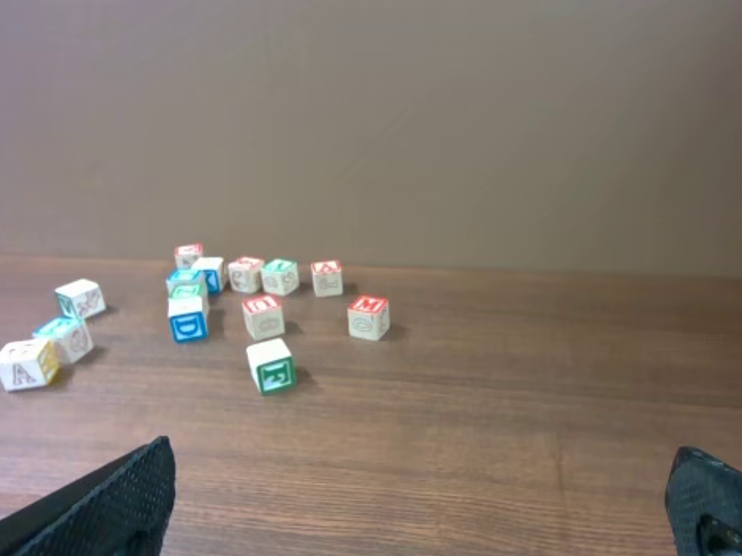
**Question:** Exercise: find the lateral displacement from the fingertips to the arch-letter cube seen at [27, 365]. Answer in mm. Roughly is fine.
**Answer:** Left: 319 millimetres.

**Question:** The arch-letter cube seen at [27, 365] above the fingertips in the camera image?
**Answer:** Yes.

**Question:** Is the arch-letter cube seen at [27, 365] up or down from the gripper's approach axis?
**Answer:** Down.

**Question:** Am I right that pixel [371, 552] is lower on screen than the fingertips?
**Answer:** Yes.

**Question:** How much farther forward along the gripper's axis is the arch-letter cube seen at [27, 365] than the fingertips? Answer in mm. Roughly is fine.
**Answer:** 270 millimetres.

